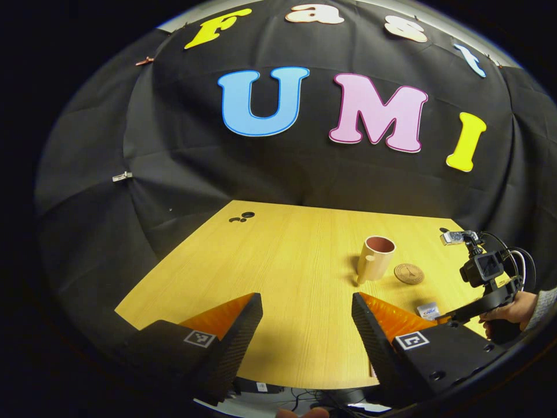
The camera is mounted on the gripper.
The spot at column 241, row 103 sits 55.9 centimeters from the camera.
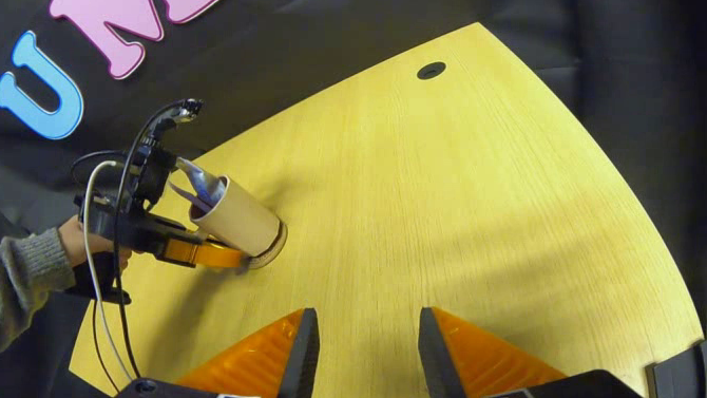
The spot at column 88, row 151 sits 76.1 centimeters from the camera.
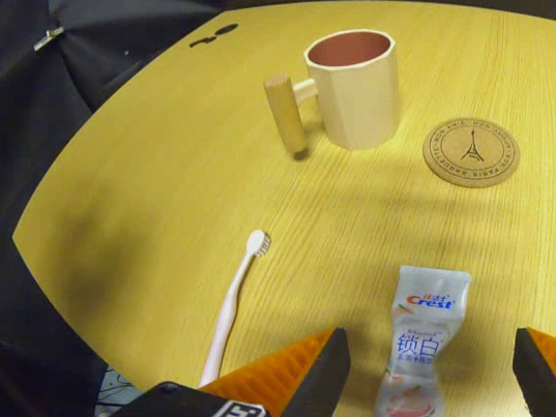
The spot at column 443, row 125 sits 28.6 centimeters from the camera.
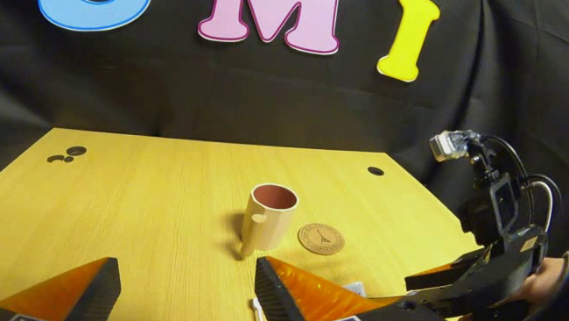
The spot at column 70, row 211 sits 38.1 centimeters from the camera.
